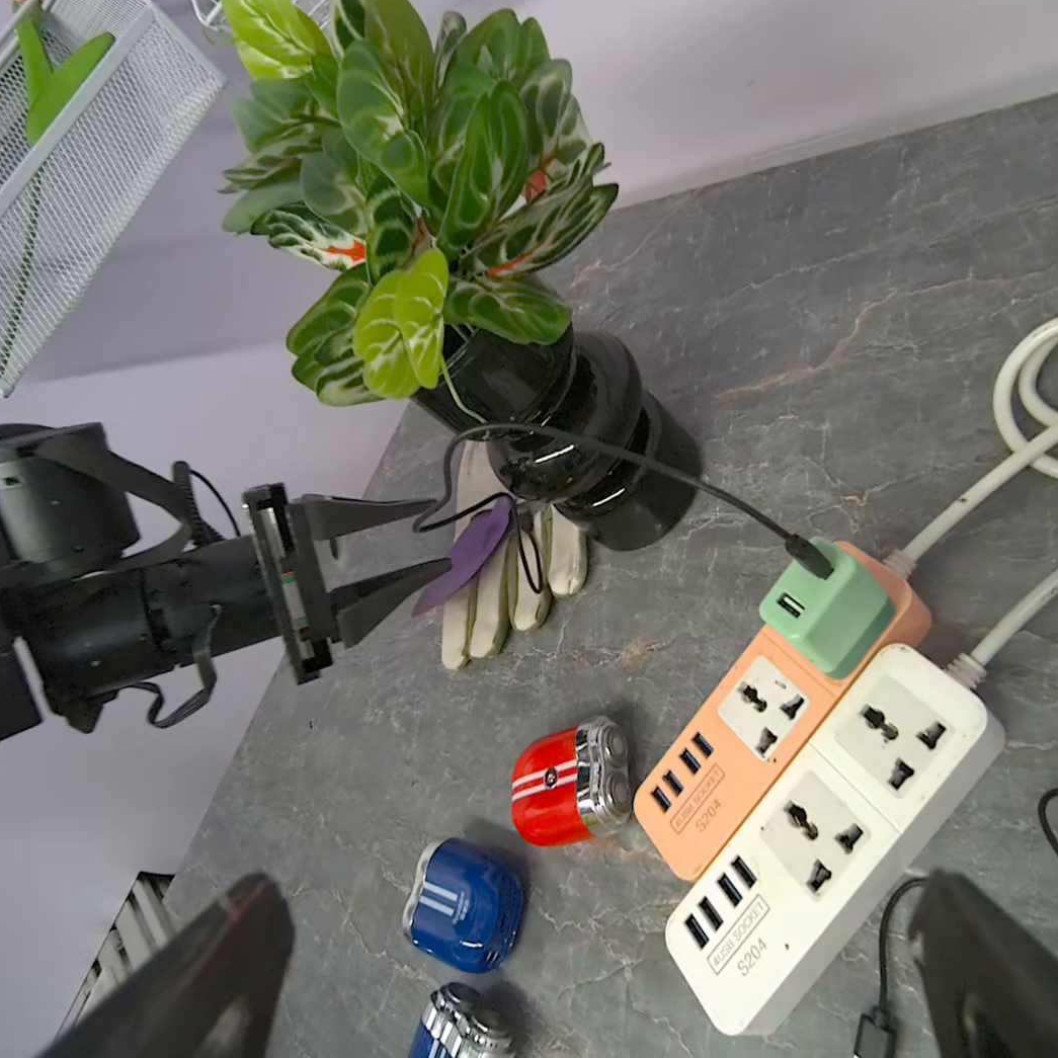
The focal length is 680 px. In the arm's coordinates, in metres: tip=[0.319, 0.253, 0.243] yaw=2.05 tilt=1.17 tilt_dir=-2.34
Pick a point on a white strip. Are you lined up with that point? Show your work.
White strip: at (828, 833)
Spot straight below the gripper: (979, 990)
Gap right in the picture ≈ -0.035 m
Gap up in the picture ≈ 0.049 m
Picture right, in the arm's axes = (cos(yaw), sin(yaw)) = (cos(2.05), sin(2.05)) = (-0.461, 0.887)
Picture up, in the arm's axes = (-sin(yaw), cos(yaw)) = (-0.887, -0.461)
Move = gap right · picture right + gap up · picture up = -0.035 · (-0.461, 0.887) + 0.049 · (-0.887, -0.461) = (-0.027, -0.054) m
Goal = tip + move = (0.319, 0.253) + (-0.027, -0.054) = (0.292, 0.199) m
Length of the move = √((-0.027)² + (-0.054)²) = 0.060 m
Lined up (within 0.02 m)? 0.060 ≥ 0.02, so no
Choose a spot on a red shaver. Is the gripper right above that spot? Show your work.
Red shaver: at (547, 792)
Spot straight below the gripper: (979, 990)
Gap right in the picture ≈ -0.180 m
Gap up in the picture ≈ 0.083 m
Picture right, in the arm's axes = (cos(yaw), sin(yaw)) = (cos(2.05), sin(2.05)) = (-0.461, 0.887)
Picture up, in the arm's axes = (-sin(yaw), cos(yaw)) = (-0.887, -0.461)
Move = gap right · picture right + gap up · picture up = -0.180 · (-0.461, 0.887) + 0.083 · (-0.887, -0.461) = (0.009, -0.198) m
Goal = tip + move = (0.319, 0.253) + (0.009, -0.198) = (0.328, 0.055) m
Length of the move = √(0.009² + (-0.198)²) = 0.198 m
Lined up (within 0.02 m)? 0.198 ≥ 0.02, so no
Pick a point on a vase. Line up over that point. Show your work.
Vase: at (564, 413)
Spot straight below the gripper: (979, 990)
Gap right in the picture ≈ -0.113 m
Gap up in the picture ≈ 0.242 m
Picture right, in the arm's axes = (cos(yaw), sin(yaw)) = (cos(2.05), sin(2.05)) = (-0.461, 0.887)
Picture up, in the arm's axes = (-sin(yaw), cos(yaw)) = (-0.887, -0.461)
Move = gap right · picture right + gap up · picture up = -0.113 · (-0.461, 0.887) + 0.242 · (-0.887, -0.461) = (-0.163, -0.212) m
Goal = tip + move = (0.319, 0.253) + (-0.163, -0.212) = (0.156, 0.041) m
Length of the move = √((-0.163)² + (-0.212)²) = 0.267 m
Lined up already (within 0.02 m)? 0.267 ≥ 0.02, so no
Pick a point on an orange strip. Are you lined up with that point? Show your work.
Orange strip: at (722, 755)
Spot straight below the gripper: (979, 990)
Gap right in the picture ≈ -0.079 m
Gap up in the picture ≈ 0.085 m
Picture right, in the arm's axes = (cos(yaw), sin(yaw)) = (cos(2.05), sin(2.05)) = (-0.461, 0.887)
Picture up, in the arm's axes = (-sin(yaw), cos(yaw)) = (-0.887, -0.461)
Move = gap right · picture right + gap up · picture up = -0.079 · (-0.461, 0.887) + 0.085 · (-0.887, -0.461) = (-0.039, -0.109) m
Goal = tip + move = (0.319, 0.253) + (-0.039, -0.109) = (0.280, 0.144) m
Length of the move = √((-0.039)² + (-0.109)²) = 0.116 m
Lined up (within 0.02 m)? 0.116 ≥ 0.02, so no
